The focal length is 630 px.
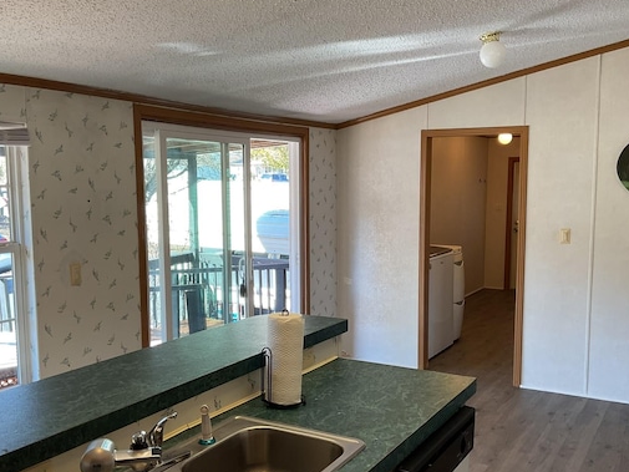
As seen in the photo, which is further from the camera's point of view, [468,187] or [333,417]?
[468,187]

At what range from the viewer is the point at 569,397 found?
458 centimetres

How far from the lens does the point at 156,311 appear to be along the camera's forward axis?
13.8 ft

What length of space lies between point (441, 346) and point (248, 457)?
13.4 feet

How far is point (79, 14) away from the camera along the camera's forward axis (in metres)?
2.45

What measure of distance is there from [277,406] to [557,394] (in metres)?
3.29

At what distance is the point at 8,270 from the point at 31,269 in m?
0.11

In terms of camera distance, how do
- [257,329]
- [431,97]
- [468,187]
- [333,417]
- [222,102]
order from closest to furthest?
1. [333,417]
2. [257,329]
3. [222,102]
4. [431,97]
5. [468,187]

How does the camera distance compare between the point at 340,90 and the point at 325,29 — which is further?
the point at 340,90

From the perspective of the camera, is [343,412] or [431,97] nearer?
[343,412]

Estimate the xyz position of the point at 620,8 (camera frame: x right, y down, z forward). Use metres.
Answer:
(1.70, -1.26, 3.46)

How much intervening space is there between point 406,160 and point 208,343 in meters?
3.32

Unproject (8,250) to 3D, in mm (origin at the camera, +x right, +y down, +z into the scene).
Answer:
(-1549, 78, 3272)

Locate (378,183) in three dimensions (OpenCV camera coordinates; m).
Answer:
(0.56, -0.45, 5.48)

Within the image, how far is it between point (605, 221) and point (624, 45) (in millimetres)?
1218

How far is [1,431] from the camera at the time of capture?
5.04 ft

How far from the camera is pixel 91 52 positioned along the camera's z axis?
2.93m

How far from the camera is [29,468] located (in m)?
1.50

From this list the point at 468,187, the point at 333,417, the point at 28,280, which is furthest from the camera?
the point at 468,187

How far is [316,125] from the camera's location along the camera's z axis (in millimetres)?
5425

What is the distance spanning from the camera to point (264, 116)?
4889 mm

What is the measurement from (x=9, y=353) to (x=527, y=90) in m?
3.86

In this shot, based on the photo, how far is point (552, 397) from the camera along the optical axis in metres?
4.59
